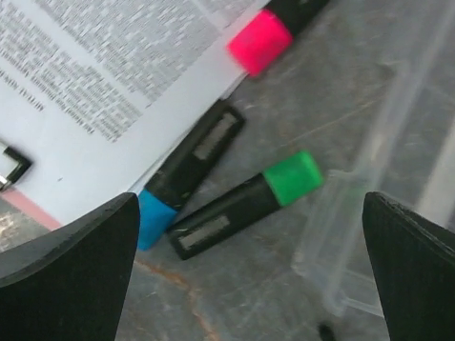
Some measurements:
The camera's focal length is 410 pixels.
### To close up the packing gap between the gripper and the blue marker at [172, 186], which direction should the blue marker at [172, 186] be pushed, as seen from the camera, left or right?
right

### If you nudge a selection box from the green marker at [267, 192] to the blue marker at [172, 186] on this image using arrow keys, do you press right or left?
left

